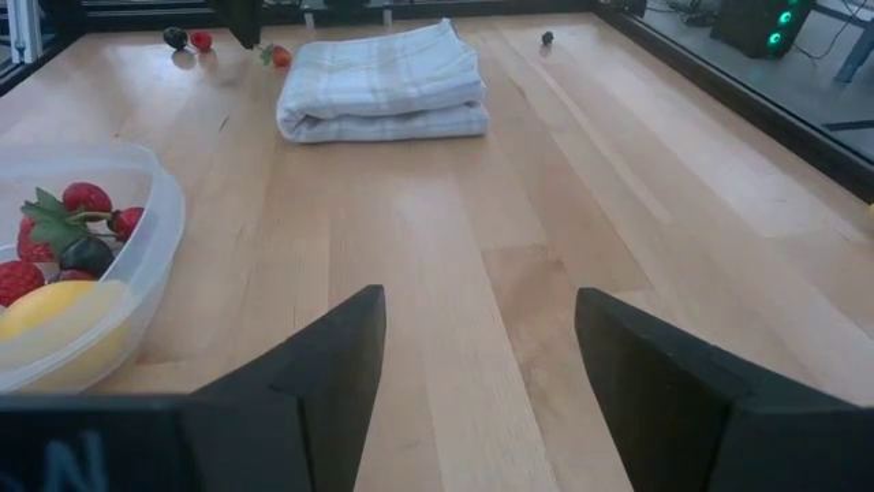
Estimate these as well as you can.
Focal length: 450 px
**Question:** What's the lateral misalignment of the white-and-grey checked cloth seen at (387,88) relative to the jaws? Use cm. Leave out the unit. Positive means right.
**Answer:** -5.0

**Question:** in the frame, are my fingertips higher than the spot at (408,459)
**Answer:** yes

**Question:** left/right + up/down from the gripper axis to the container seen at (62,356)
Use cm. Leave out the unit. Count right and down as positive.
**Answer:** (-15.8, 4.6)

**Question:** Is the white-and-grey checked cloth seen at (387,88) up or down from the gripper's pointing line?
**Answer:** up

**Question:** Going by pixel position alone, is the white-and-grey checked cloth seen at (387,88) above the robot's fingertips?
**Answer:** yes

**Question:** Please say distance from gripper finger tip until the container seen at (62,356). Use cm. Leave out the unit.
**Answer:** 17.2

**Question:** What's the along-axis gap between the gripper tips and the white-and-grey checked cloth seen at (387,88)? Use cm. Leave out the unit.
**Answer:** 28.3

